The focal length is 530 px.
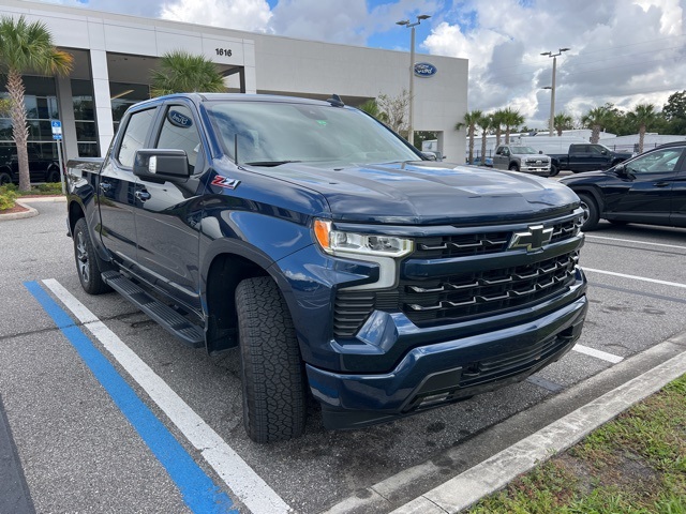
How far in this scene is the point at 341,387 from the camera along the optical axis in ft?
7.27

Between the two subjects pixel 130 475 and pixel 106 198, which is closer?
pixel 130 475

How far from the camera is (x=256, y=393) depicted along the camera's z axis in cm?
252

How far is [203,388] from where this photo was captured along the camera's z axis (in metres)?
3.49

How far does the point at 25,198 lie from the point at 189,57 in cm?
828

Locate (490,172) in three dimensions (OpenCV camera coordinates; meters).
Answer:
(0.88, -0.50, 3.13)

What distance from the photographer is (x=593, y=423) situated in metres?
2.87

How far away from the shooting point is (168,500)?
7.80ft

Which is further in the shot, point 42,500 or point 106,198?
point 106,198

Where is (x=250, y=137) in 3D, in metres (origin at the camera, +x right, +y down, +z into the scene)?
(-0.58, -0.75, 3.30)

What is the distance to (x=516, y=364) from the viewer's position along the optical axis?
8.25ft

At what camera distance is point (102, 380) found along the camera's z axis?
3.62 m

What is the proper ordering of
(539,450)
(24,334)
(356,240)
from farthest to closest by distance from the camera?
(24,334) > (539,450) > (356,240)

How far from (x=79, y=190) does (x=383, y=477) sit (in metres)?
4.41

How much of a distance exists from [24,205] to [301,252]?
1576cm

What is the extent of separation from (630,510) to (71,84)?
104 feet

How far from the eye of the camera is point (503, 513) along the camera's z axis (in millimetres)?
2195

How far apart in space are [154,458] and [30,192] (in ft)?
66.3

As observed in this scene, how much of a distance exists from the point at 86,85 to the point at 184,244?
2989 centimetres

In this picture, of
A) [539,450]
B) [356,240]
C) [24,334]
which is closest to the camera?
[356,240]

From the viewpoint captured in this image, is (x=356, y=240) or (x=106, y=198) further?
(x=106, y=198)

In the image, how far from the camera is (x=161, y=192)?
351 cm

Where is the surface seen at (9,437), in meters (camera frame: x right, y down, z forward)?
(-1.84, 0.99, 2.90)
